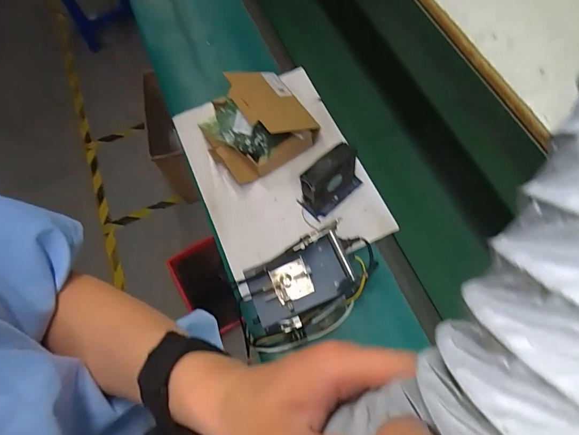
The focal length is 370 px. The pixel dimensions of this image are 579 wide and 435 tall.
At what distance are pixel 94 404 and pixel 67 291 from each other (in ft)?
0.305

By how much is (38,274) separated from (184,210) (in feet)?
4.961

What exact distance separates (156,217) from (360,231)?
1.260 meters

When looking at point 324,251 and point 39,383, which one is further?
point 324,251

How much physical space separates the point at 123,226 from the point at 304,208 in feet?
4.043

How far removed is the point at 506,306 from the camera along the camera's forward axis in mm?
122

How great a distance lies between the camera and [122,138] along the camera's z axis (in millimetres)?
1997

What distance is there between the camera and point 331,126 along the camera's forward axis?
99.3cm

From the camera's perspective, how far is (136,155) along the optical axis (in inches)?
80.51

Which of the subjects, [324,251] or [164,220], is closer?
[324,251]

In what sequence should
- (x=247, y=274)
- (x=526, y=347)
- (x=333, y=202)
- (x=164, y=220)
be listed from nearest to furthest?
(x=526, y=347) < (x=247, y=274) < (x=333, y=202) < (x=164, y=220)

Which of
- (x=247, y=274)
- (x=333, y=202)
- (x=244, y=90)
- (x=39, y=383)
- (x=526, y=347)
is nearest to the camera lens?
(x=526, y=347)

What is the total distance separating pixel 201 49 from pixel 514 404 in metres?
1.375

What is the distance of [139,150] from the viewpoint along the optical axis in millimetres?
2027

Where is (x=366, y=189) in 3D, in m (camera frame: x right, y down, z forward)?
(0.172, -0.061, 0.820)

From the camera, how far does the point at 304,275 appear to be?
68.2 centimetres

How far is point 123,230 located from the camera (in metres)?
1.778

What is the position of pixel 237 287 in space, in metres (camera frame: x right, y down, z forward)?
(-0.095, 0.129, 0.709)

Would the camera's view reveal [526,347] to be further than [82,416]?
No

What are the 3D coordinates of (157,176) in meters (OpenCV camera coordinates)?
(-0.715, -0.227, 2.132)

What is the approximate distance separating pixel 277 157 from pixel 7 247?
57.9cm

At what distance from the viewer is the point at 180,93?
1.444 metres

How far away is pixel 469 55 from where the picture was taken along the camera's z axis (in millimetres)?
348
